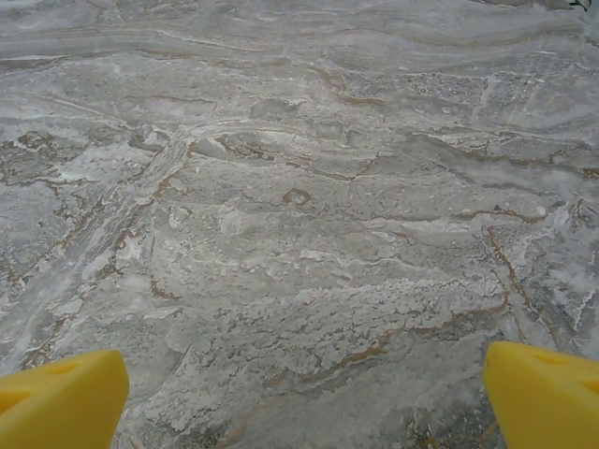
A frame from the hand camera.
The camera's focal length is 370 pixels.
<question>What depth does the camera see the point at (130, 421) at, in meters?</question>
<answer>0.135 m.</answer>
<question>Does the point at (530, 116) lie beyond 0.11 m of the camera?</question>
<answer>Yes.</answer>
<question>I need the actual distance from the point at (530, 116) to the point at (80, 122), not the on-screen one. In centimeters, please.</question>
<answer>29.0 cm.</answer>
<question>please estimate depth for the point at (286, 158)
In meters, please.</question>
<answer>0.213 m.</answer>
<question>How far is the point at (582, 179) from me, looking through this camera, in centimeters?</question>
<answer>19.5 cm.</answer>
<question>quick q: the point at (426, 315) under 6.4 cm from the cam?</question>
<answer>No.</answer>
